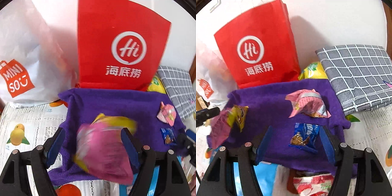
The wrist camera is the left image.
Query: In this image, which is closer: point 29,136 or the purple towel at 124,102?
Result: Point 29,136
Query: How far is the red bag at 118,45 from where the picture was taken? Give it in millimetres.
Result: ~172 mm
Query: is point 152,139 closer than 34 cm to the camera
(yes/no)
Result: Yes
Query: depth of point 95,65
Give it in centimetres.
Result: ~20.8 cm
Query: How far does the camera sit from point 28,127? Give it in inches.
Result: ~7.2 in
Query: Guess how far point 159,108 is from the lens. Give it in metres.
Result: ~0.259 m
